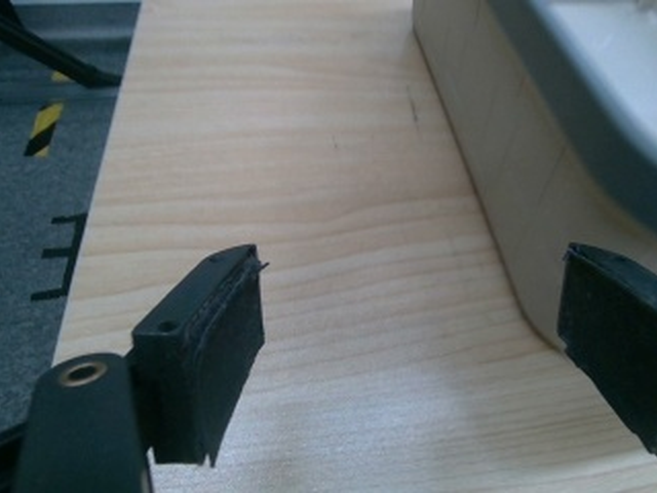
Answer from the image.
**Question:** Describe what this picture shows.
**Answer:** Two dark gripper fingers are held over a light wood-grain surface, with part of a pale container with a grey rim on the right and a floor with tape markings on the left.

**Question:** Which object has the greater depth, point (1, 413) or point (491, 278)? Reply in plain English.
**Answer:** Comparing point (491, 278) and point (1, 413), the more distant object is point (1, 413).

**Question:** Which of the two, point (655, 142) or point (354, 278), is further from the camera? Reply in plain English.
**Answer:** Between point (655, 142) and point (354, 278), the object deeper in the scene is point (354, 278).

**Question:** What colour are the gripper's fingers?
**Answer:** The gripper's fingers are black.

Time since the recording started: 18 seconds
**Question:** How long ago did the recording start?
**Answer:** The recording started 18 seconds ago.

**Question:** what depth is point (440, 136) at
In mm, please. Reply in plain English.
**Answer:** Point (440, 136) is at a depth of 220 millimetres.

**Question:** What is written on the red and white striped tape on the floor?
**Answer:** The striped tape on the floor is yellow and black, not red and white, and no writing can be seen on it.

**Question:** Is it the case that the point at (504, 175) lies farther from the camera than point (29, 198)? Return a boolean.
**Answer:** false

